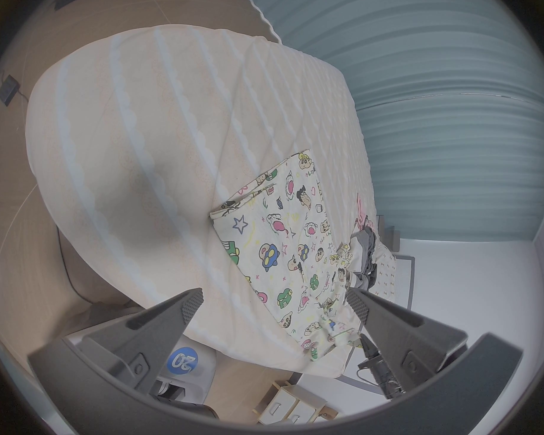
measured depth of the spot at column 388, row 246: 165 cm
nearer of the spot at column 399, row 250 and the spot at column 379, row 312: The spot at column 379, row 312
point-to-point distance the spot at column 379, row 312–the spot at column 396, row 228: 232 cm
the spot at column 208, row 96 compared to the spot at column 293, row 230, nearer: The spot at column 208, row 96
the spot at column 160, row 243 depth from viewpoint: 16 cm
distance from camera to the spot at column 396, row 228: 172 cm
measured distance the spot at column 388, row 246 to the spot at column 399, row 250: 17 cm
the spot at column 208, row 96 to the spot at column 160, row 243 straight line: 22 cm
